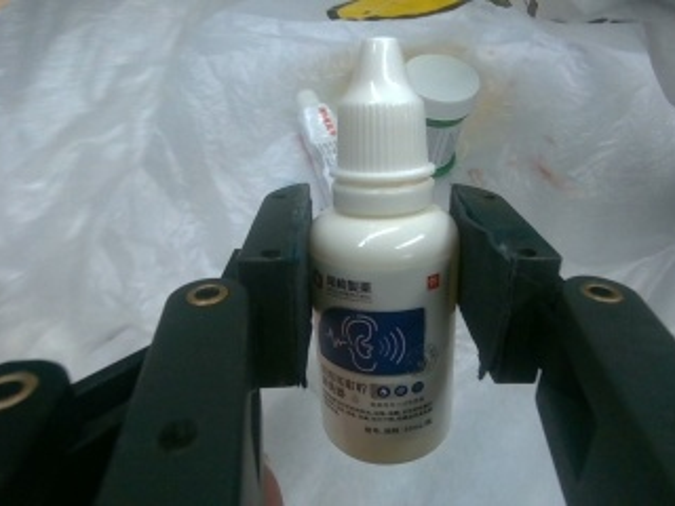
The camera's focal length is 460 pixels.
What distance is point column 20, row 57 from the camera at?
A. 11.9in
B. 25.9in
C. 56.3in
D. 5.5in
A
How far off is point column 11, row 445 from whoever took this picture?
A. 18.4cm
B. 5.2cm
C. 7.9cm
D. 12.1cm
B
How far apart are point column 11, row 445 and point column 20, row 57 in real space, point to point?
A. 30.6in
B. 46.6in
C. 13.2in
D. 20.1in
C
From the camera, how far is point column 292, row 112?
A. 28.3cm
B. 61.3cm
A
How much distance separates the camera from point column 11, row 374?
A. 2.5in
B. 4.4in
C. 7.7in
A
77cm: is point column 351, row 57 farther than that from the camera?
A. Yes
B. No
B
